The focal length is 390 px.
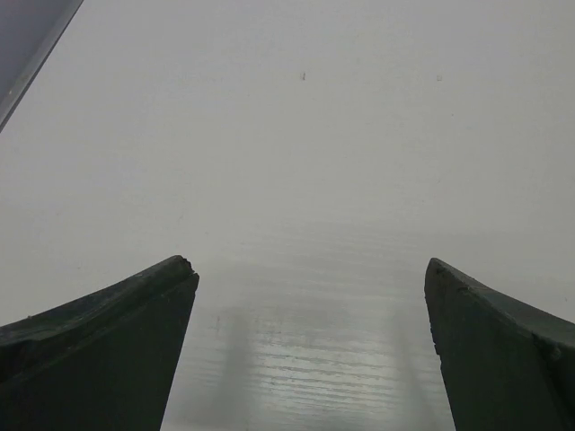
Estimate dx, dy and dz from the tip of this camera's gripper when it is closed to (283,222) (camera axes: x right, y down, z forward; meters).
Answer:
(-0.010, -0.015, 0.068)

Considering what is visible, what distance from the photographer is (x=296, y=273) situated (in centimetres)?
20.1

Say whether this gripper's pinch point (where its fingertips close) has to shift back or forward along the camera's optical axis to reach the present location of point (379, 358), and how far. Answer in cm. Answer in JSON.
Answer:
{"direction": "forward", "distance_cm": 2.7}

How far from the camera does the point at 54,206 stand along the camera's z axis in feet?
0.783

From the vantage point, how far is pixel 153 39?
1.000 ft

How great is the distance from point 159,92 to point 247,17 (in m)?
0.095

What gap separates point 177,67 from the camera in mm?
287

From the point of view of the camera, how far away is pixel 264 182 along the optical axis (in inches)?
9.07

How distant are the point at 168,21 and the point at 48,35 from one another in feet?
0.329

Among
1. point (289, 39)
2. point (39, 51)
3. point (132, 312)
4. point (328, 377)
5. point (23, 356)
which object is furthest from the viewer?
point (39, 51)

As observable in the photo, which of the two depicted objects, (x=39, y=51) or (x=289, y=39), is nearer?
(x=289, y=39)

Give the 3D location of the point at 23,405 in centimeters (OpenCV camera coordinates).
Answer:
(-4.3, 3.1, 6.6)

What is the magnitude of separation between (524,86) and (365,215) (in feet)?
0.475

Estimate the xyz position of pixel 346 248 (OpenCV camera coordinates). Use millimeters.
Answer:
(32, 17, 205)

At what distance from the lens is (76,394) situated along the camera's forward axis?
8.0 centimetres

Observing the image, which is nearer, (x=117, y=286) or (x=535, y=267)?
(x=117, y=286)

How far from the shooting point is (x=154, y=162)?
0.247 meters

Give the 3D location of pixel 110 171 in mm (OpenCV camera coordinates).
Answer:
(-107, -27, 247)

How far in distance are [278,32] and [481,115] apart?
15.9cm

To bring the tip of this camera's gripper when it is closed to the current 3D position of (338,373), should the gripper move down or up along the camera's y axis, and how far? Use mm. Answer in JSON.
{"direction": "down", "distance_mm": 54}

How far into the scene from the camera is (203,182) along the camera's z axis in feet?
0.772

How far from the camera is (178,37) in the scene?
30.3 centimetres

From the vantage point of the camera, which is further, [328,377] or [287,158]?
[287,158]

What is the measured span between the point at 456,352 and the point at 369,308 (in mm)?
78

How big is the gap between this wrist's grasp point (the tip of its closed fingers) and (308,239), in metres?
0.061

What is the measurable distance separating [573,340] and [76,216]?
24.1 cm

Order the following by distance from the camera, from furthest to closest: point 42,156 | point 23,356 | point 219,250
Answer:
point 42,156, point 219,250, point 23,356
